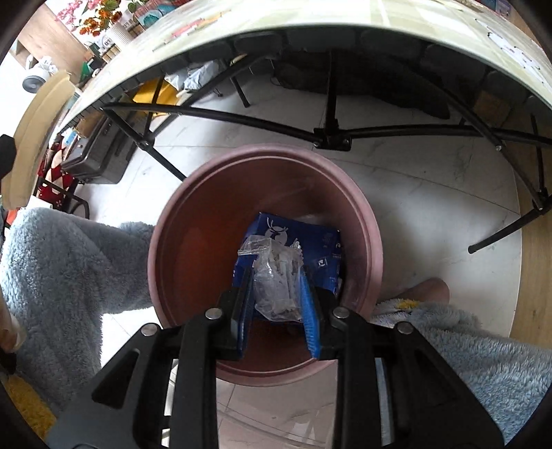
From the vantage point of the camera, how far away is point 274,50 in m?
0.076

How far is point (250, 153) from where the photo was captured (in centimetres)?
24.1

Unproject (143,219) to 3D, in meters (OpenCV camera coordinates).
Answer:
(-0.532, -0.006, 0.729)

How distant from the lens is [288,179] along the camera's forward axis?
0.850 feet

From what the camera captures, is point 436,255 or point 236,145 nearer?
point 436,255

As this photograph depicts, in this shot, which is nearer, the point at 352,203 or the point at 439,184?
the point at 352,203

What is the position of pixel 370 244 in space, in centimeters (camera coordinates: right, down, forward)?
(8.4, 2.0, 17.6)

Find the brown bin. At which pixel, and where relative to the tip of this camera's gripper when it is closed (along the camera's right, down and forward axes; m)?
(193, 221), offset (-0.116, -0.036, 0.150)

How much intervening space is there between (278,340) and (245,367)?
74mm

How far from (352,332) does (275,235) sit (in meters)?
0.222

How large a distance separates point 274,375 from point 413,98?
2.728ft

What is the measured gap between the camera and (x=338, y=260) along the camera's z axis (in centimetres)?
29.5

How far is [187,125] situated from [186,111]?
707mm

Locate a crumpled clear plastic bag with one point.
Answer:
(276, 276)

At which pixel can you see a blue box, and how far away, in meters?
[324,249], 0.295 meters

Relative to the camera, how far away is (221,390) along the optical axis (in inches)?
18.87

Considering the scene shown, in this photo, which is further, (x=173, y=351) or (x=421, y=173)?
(x=421, y=173)

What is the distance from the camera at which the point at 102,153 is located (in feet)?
2.397

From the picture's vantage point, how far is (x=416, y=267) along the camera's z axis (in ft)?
1.432

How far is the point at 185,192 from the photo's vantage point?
249mm
